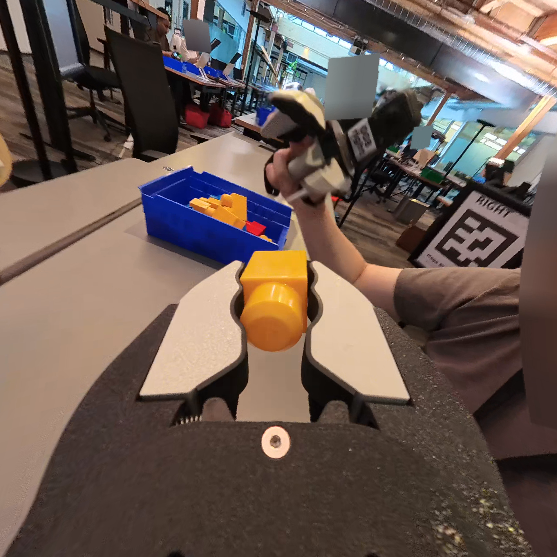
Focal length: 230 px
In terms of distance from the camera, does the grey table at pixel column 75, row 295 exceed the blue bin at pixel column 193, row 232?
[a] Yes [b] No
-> b
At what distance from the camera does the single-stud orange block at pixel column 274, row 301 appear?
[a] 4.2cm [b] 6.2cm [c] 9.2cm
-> c
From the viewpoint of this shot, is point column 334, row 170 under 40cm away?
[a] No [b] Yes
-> b
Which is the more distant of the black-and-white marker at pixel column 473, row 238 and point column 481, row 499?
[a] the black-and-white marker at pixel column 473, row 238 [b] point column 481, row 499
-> a
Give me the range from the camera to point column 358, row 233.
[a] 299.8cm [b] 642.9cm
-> a
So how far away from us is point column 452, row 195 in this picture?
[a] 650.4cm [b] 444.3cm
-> b
